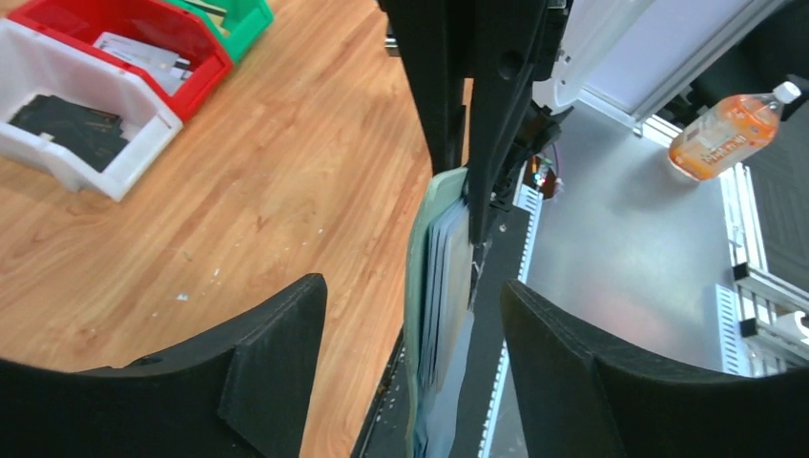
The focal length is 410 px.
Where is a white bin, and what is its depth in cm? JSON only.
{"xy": [86, 143], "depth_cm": 44.2}
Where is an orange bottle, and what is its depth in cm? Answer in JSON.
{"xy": [730, 134], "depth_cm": 70.3}
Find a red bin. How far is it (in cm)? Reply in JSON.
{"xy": [143, 24], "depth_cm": 51.6}
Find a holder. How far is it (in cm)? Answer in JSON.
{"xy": [427, 286], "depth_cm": 11.8}
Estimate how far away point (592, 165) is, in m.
0.73
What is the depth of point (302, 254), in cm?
48.3
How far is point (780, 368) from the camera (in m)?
0.65
